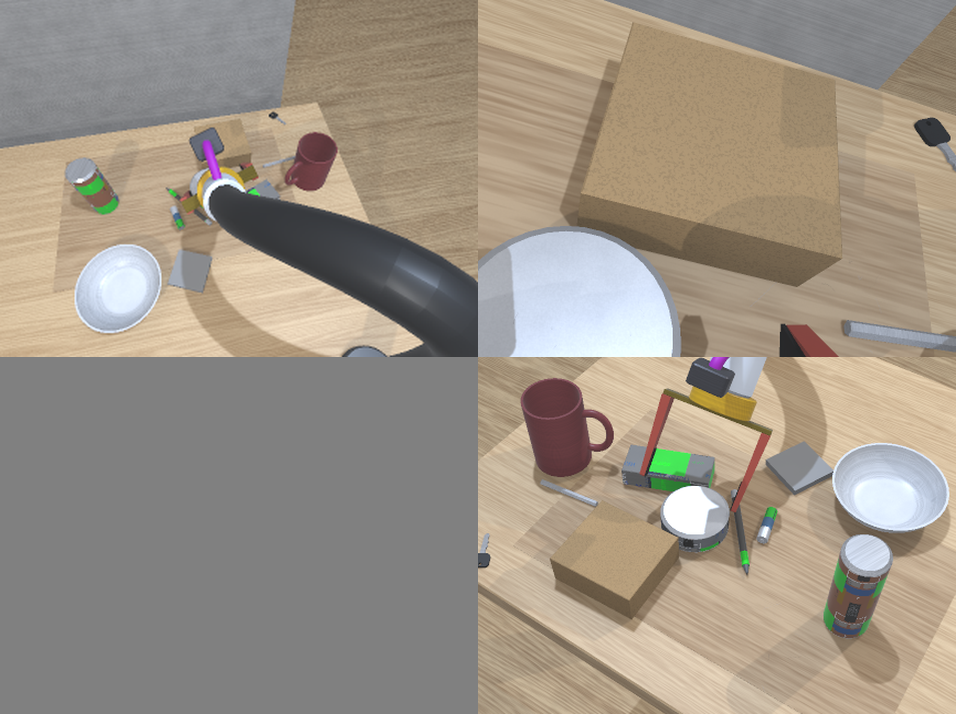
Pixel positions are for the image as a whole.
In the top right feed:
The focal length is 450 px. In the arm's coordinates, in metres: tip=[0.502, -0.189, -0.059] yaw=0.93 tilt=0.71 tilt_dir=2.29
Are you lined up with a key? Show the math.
Key: pixel (939, 140)
Going straight down, the gripper lands at: (598, 355)
Offset right in the image ~ 0.216 m
Offset up in the image ~ 0.136 m
Image right, in the arm's axes = (cos(yaw), sin(yaw)) = (cos(0.93), sin(0.93)) = (0.598, 0.802)
Image up, in the arm's axes = (-sin(yaw), cos(yaw)) = (-0.802, 0.598)
Move = offset right * image right + offset up * image up = 0.216 * (0.598, 0.802) + 0.136 * (-0.802, 0.598) = (0.020, 0.255) m
New position = tip + move = (0.502, -0.189) + (0.020, 0.255) = (0.522, 0.066) m
Distance to move = sqrt(0.020**2 + 0.255**2) = 0.256 m
Lined up (within 0.02 m)? 0.256 >= 0.02, so no
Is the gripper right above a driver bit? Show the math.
Driver bit: pixel (925, 340)
Going straight down, the gripper lands at: (598, 355)
Offset right in the image ~ 0.157 m
Offset up in the image ~ 0.011 m
Image right, in the arm's axes = (cos(yaw), sin(yaw)) = (cos(0.93), sin(0.93)) = (0.598, 0.802)
Image up, in the arm's axes = (-sin(yaw), cos(yaw)) = (-0.802, 0.598)
Move = offset right * image right + offset up * image up = 0.157 * (0.598, 0.802) + 0.011 * (-0.802, 0.598) = (0.085, 0.132) m
New position = tip + move = (0.502, -0.189) + (0.085, 0.132) = (0.587, -0.057) m
Distance to move = sqrt(0.085**2 + 0.132**2) = 0.157 m
Lined up (within 0.02 m)? 0.157 >= 0.02, so no
